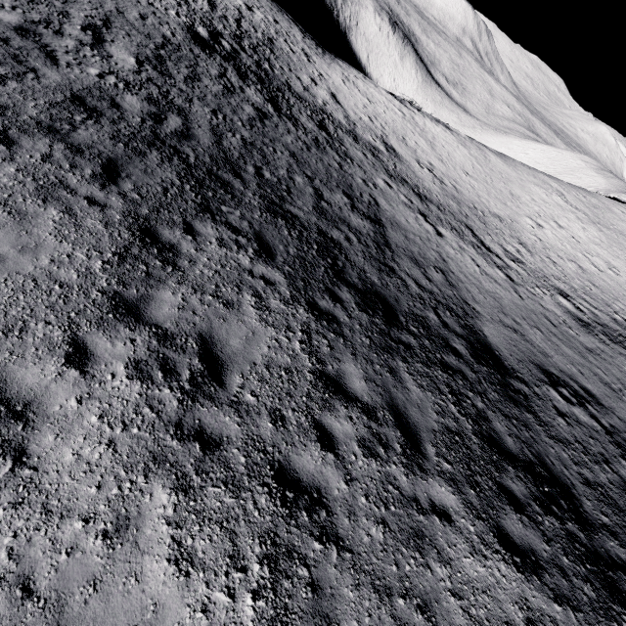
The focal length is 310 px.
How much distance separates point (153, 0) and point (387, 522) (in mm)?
26279

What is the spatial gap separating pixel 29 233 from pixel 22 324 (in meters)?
2.08

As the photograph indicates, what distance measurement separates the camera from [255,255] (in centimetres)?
826

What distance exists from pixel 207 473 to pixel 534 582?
5.56m

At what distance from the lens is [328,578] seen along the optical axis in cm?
404

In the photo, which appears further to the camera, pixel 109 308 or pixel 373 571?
pixel 109 308

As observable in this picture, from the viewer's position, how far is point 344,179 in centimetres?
1617

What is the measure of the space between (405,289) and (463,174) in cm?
2291

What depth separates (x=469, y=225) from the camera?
21.4 m

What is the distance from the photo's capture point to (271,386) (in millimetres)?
5754

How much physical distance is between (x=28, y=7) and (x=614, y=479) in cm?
2347

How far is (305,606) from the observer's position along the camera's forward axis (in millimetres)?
3736

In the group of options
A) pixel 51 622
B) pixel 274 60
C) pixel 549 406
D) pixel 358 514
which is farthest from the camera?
pixel 274 60

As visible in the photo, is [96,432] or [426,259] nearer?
[96,432]

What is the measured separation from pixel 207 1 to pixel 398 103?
63.4 feet

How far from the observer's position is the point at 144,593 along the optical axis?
10.9ft

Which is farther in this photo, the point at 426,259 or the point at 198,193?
the point at 426,259

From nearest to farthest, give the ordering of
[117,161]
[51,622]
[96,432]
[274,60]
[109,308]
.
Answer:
[51,622] < [96,432] < [109,308] < [117,161] < [274,60]

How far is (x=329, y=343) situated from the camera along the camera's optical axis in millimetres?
7156

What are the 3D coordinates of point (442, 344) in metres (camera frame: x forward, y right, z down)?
(9.48, 3.93, 0.96)

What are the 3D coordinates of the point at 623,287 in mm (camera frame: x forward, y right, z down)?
(23000, 22820, -1905)

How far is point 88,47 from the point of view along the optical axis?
11.3m

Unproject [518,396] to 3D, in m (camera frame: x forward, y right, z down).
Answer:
(9.24, 6.08, 2.47)
